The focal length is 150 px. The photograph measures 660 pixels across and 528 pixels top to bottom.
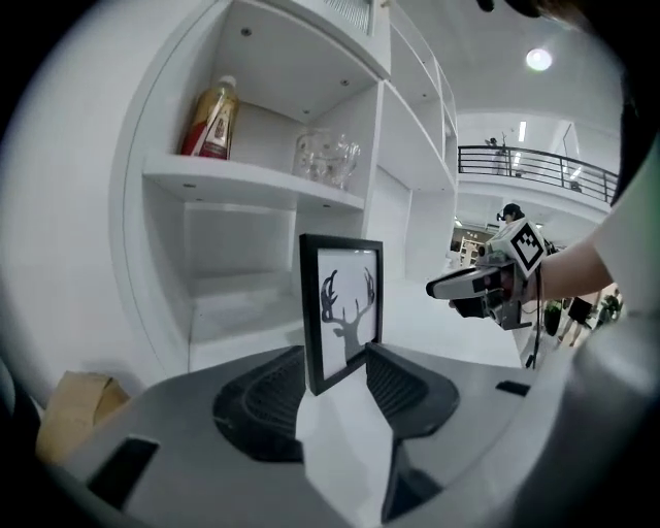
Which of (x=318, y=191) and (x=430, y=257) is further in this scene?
(x=430, y=257)

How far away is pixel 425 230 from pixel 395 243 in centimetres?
19.3

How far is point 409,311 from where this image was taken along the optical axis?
450mm

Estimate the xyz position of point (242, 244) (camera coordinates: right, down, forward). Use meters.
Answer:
(-0.214, -0.054, 0.343)

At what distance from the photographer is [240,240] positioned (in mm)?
337

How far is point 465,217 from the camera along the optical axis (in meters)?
3.67

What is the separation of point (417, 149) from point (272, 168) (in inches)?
17.01

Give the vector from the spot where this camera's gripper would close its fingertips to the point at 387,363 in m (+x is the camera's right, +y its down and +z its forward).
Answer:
(0.020, -0.004, -0.039)

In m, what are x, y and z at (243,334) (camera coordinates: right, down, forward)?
(-0.161, 0.124, 0.250)

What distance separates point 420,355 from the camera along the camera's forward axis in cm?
6.7

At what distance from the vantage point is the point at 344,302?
202 millimetres

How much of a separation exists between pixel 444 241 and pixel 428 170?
37.3 cm

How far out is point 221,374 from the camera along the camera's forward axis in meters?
0.05

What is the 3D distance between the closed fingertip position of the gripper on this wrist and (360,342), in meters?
0.14

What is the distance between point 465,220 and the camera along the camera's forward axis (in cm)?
377.4

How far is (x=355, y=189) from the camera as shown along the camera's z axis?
0.757 ft

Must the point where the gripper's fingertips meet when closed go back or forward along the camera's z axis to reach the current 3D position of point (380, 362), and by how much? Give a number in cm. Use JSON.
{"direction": "back", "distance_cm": 3.1}

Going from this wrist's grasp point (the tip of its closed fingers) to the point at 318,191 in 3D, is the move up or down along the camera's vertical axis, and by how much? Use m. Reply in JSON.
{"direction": "up", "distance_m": 0.140}

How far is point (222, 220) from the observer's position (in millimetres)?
299

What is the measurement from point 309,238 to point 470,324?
0.57 meters

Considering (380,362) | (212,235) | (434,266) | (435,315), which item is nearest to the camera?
(380,362)

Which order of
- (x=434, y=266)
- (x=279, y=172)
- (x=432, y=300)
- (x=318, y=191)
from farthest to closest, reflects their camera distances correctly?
(x=434, y=266) → (x=432, y=300) → (x=318, y=191) → (x=279, y=172)

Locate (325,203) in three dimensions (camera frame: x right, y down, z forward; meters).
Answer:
(-0.010, -0.091, 0.212)

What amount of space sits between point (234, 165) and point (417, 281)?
3.048 ft

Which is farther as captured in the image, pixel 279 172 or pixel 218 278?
pixel 218 278

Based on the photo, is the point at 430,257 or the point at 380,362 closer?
the point at 380,362

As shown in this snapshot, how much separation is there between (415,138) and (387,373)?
0.53 metres
